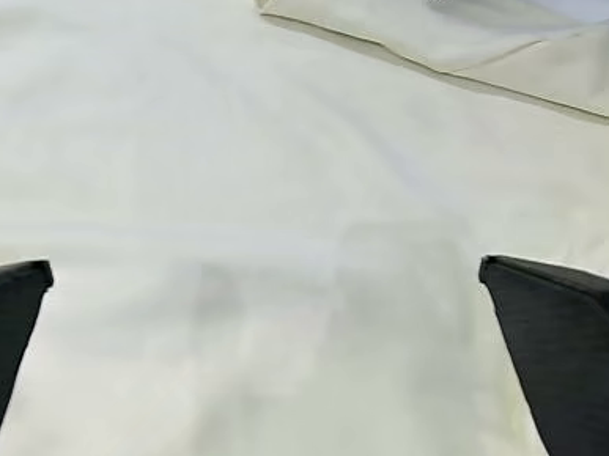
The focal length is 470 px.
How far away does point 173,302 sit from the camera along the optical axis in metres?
0.198

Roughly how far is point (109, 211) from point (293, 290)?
0.093 metres

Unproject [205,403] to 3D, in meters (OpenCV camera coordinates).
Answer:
(-0.039, 0.068, 0.180)

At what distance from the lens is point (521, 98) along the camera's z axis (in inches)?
9.76

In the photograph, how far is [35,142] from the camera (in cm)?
23.7

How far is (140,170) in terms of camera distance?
0.230 metres

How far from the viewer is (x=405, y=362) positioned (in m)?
0.187

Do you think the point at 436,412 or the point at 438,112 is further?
the point at 438,112

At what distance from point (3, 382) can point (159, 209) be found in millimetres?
143

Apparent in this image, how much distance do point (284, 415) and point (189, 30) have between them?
210 millimetres

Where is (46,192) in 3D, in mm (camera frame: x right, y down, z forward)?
(-120, -16, 223)

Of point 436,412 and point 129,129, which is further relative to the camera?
point 129,129

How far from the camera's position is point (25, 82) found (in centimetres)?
25.6

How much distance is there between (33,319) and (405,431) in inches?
5.35

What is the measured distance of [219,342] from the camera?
0.625 feet

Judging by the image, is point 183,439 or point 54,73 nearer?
point 183,439

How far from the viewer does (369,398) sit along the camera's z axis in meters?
0.180

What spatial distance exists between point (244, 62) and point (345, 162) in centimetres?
8.2

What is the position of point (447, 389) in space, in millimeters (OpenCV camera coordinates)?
(56, 63, 181)

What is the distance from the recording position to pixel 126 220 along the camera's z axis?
0.217 m

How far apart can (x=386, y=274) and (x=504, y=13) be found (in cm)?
17.0
